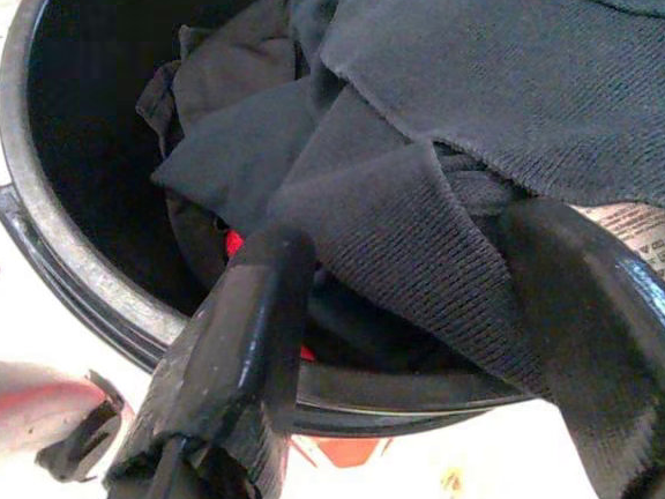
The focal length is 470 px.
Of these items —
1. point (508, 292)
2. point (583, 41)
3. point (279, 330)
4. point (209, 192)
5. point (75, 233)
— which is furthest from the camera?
point (209, 192)

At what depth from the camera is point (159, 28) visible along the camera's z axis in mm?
261

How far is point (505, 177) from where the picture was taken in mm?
107

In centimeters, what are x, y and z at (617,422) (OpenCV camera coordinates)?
(4.0, 2.4, 6.6)

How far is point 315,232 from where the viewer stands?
0.404ft

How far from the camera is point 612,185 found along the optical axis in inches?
3.91

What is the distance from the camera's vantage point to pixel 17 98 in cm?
17.2

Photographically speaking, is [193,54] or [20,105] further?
[193,54]

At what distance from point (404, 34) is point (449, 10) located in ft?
0.048

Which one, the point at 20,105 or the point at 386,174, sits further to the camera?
the point at 20,105

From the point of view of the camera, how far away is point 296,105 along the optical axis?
214 mm

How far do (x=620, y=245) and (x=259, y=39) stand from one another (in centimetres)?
25.7

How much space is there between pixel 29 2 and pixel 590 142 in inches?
8.65

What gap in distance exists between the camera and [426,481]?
743 millimetres

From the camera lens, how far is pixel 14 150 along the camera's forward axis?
0.161 m

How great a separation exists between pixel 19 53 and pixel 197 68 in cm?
10.6

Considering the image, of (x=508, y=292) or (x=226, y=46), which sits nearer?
(x=508, y=292)

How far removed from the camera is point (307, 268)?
92 millimetres

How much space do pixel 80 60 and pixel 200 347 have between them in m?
0.212

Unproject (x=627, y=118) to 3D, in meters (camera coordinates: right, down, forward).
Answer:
(0.070, -0.031, 0.108)

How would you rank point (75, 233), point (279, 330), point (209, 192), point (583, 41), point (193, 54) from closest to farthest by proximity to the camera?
point (279, 330)
point (583, 41)
point (75, 233)
point (209, 192)
point (193, 54)

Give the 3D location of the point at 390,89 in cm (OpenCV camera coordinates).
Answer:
(1.7, -4.6, 13.2)

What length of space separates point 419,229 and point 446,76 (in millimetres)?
51
